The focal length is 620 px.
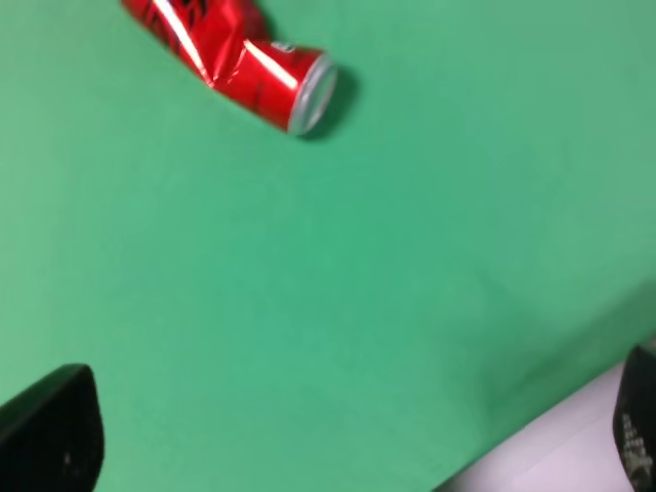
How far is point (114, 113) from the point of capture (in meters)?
0.419

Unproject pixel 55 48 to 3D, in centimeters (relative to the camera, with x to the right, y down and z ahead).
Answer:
(-18.8, -13.6, 42.5)

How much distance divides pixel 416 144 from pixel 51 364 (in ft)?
0.900

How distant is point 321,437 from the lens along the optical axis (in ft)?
1.280

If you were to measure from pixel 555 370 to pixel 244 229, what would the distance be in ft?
0.720

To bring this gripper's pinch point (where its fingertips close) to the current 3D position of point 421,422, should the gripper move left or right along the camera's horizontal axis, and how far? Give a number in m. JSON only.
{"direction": "right", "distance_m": 0.052}

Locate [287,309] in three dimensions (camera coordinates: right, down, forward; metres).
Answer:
(-0.030, 0.038, 0.402)

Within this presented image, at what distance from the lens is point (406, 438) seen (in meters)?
0.391

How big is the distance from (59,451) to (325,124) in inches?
13.78

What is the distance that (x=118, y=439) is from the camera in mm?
97

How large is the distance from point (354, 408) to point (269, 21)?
266mm

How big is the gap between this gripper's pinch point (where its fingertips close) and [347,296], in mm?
280

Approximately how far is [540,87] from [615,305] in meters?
0.153

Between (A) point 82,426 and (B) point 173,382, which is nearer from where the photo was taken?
(A) point 82,426

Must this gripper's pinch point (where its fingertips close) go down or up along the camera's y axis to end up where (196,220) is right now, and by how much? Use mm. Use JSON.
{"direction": "up", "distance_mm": 49}

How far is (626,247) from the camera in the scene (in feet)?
1.346

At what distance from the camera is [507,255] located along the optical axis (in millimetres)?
409

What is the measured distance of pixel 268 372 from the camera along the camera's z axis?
39.5 centimetres

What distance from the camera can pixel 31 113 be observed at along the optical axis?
0.418 m

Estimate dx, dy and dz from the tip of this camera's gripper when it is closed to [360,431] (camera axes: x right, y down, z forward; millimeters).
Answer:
(13, 83, 267)

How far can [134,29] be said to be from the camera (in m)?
0.427

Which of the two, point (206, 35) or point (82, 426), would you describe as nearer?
point (82, 426)

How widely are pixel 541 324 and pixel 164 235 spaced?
0.824 feet

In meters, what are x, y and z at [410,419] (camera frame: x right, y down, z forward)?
(0.048, 0.107, 0.393)
